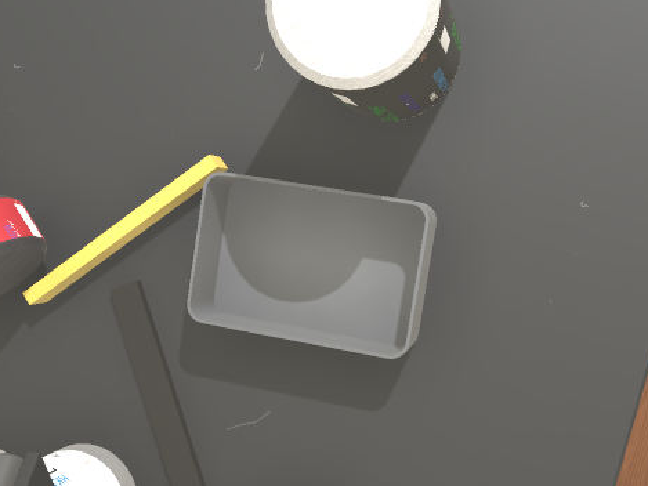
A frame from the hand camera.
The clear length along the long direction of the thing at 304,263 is 4.6 inches.
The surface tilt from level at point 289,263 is 0 degrees.
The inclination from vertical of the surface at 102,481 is 0 degrees.
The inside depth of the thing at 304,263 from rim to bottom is 1.3 inches.
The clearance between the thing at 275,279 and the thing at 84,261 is 0.3 inches.
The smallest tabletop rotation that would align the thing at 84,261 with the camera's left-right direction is 34 degrees.
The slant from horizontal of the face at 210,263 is 90 degrees.
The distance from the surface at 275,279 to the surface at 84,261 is 4.3 inches.
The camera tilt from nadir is 14 degrees.
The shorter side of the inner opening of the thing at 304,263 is 3.0 inches.
